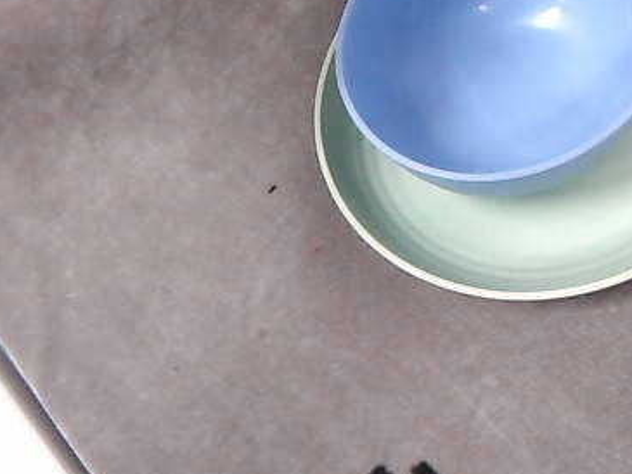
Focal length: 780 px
**Question:** What distance separates the spot at pixel x=499, y=90 from the camera (mm)? Return JSON.
**Answer:** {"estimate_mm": 364}

**Question:** What distance separates the spot at pixel x=243, y=343 from the camera (mm)? Return JSON.
**Answer:** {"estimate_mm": 369}

**Question:** What distance separates the spot at pixel x=70, y=313 from the camera (mm)? Return JSON.
**Answer:** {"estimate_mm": 409}

**Question:** What distance separates the spot at pixel x=113, y=96 from the camera (mm)? Return JSON.
**Answer:** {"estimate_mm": 458}

**Question:** What distance separates the spot at pixel x=128, y=220 from the camera (mm)? Return JSON.
**Answer:** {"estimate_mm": 420}

**Question:** What distance separates the spot at pixel x=303, y=180 from the camera (mm)? Return JSON.
**Answer:** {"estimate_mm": 394}

**Question:** The spot at pixel x=584, y=28: more than 600 millimeters from the lens or not? Return JSON.
**Answer:** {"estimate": false}

